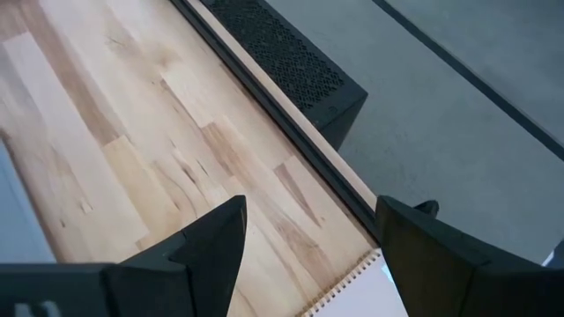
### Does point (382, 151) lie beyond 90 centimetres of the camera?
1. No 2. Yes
2. Yes

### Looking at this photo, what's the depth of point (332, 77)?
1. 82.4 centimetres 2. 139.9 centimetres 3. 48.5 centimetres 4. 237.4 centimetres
1. 82.4 centimetres

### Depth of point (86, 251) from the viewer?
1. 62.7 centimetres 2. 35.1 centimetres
2. 35.1 centimetres

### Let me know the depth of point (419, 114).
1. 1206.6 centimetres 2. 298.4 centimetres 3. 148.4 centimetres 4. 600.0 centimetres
3. 148.4 centimetres

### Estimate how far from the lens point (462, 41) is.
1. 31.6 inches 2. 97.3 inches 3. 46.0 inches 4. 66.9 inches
4. 66.9 inches

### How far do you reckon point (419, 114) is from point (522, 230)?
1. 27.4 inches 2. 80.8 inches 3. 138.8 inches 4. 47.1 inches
1. 27.4 inches

